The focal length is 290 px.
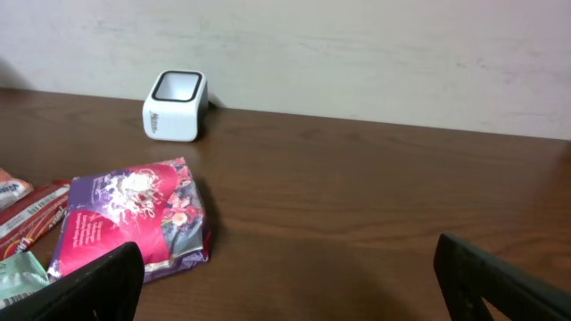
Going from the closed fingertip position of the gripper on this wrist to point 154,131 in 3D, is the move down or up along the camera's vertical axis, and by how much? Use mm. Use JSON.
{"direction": "up", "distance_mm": 80}

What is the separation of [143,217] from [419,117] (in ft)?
1.824

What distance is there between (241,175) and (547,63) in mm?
594

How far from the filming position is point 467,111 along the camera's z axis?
58.8cm

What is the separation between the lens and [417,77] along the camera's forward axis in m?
0.560

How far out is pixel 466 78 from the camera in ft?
1.814

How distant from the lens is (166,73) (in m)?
0.514

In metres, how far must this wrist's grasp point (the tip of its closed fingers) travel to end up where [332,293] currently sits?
0.199

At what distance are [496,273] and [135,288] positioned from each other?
0.101 m

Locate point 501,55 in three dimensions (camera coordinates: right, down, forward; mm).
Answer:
(403, -191, 527)

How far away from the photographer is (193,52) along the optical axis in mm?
567

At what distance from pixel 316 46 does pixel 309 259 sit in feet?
1.319

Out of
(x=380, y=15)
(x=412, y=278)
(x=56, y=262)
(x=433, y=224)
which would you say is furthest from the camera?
(x=380, y=15)

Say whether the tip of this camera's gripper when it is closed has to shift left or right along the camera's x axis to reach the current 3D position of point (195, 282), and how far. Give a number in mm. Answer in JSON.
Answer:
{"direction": "left", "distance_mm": 80}

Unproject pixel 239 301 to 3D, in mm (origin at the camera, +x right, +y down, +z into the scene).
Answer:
(-38, 126, 254)

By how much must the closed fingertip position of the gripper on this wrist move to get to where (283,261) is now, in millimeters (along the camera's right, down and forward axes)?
(1, 69, 199)

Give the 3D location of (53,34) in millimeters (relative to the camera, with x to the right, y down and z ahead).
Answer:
(-457, -249, 570)

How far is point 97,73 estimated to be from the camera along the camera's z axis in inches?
23.82

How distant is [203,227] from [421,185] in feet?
1.057

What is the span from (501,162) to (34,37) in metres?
0.922

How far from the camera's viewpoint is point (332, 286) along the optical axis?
10.75 inches

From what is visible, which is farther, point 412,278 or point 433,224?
point 433,224

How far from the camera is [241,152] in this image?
1.547 ft

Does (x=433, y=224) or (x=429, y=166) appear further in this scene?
(x=429, y=166)

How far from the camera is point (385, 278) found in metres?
0.284

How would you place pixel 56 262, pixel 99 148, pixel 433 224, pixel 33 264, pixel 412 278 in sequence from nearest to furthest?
pixel 56 262
pixel 33 264
pixel 412 278
pixel 433 224
pixel 99 148

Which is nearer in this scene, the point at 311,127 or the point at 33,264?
the point at 33,264
